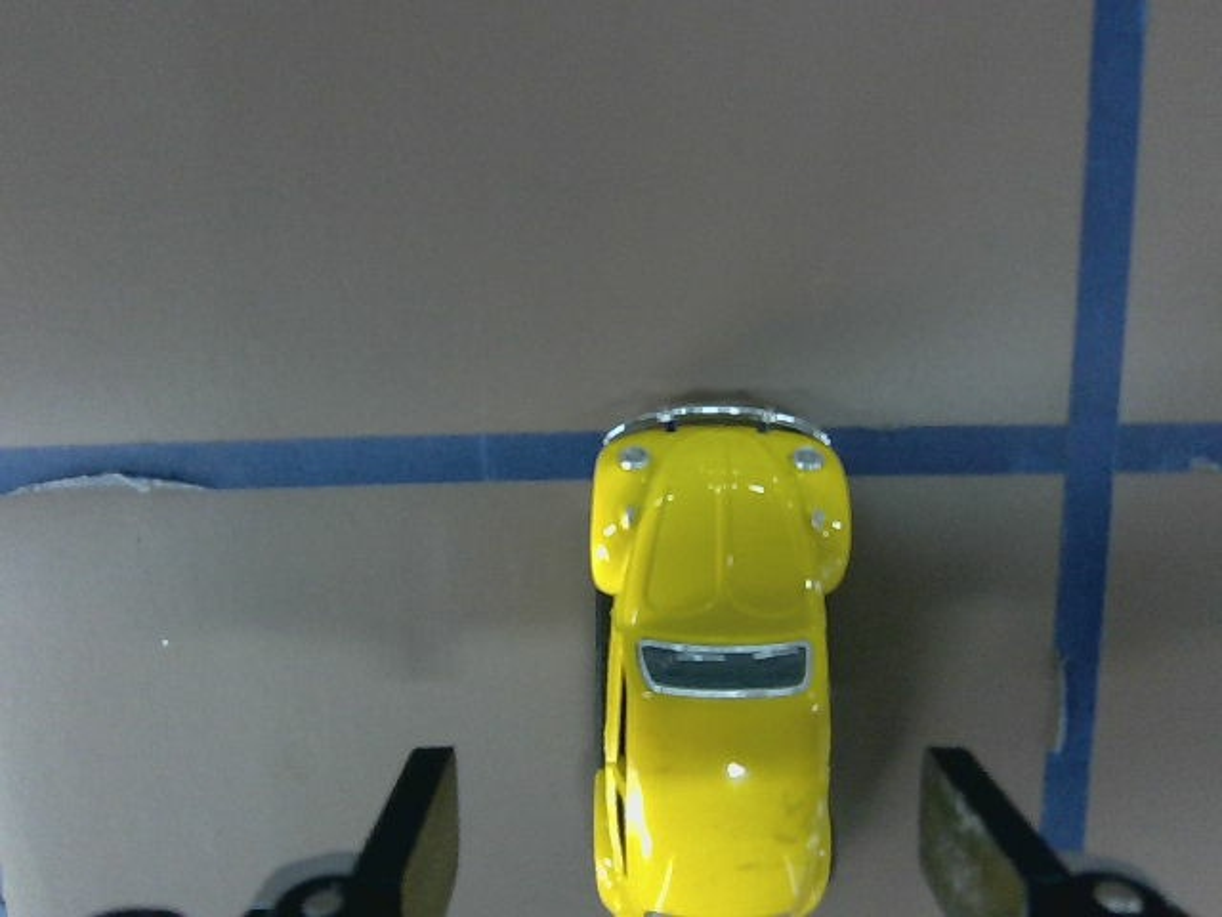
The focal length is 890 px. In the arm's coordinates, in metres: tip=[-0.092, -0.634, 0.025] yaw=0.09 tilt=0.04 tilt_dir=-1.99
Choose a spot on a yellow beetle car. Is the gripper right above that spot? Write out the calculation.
Yellow beetle car: at (718, 520)
Spot straight below the gripper: (684, 779)
Error right in the image: about 0.006 m
Error up in the image: about 0.048 m
Image right, in the arm's axes = (cos(yaw), sin(yaw)) = (cos(0.09), sin(0.09)) = (0.996, 0.090)
Image up, in the arm's axes = (-sin(yaw), cos(yaw)) = (-0.090, 0.996)
Move = error right * image right + error up * image up = 0.006 * (0.996, 0.090) + 0.048 * (-0.090, 0.996) = (0.002, 0.048) m
Target = tip + move = (-0.092, -0.634) + (0.002, 0.048) = (-0.090, -0.586) m
Length of the move = sqrt(0.002^2 + 0.048^2) = 0.048 m
Lined up (within 0.02 m)? 0.048 >= 0.02, so no
